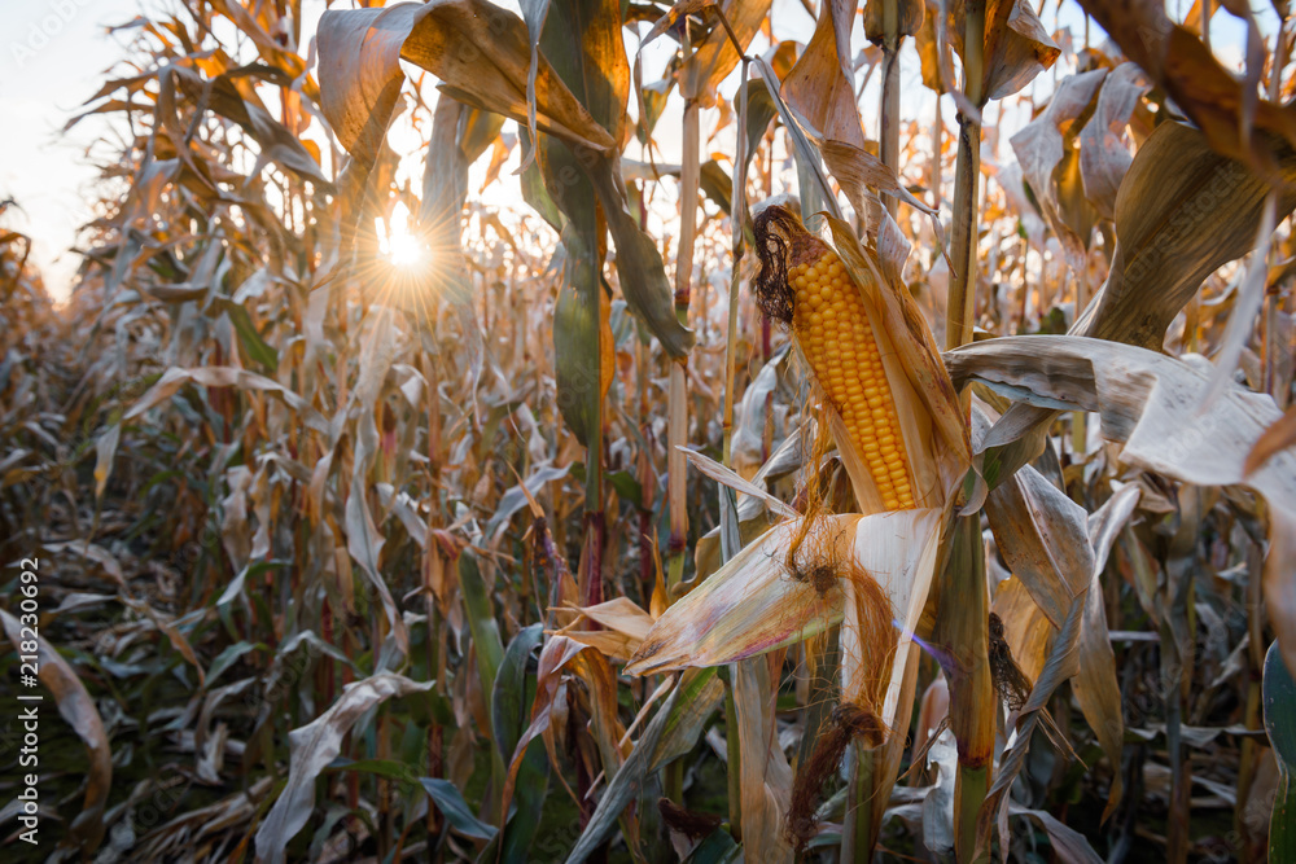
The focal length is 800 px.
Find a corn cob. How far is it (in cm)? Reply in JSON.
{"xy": [837, 346], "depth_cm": 42.3}
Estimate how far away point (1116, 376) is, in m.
0.324
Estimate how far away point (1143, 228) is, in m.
0.378
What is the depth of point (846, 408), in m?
0.432
